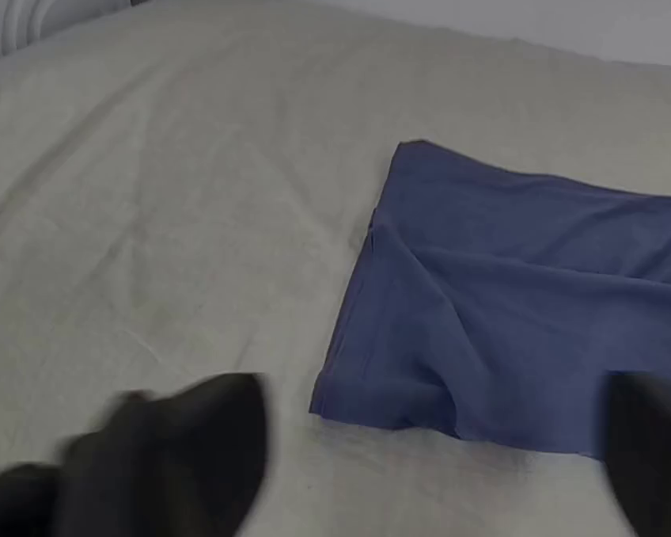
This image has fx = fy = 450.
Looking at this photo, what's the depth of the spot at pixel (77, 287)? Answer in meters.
0.330 m
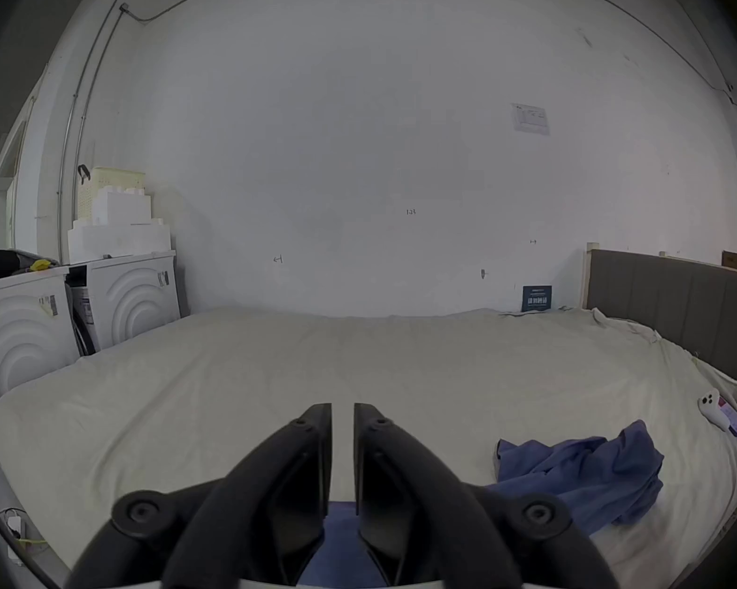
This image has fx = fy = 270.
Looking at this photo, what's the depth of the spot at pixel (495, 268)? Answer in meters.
1.161 m
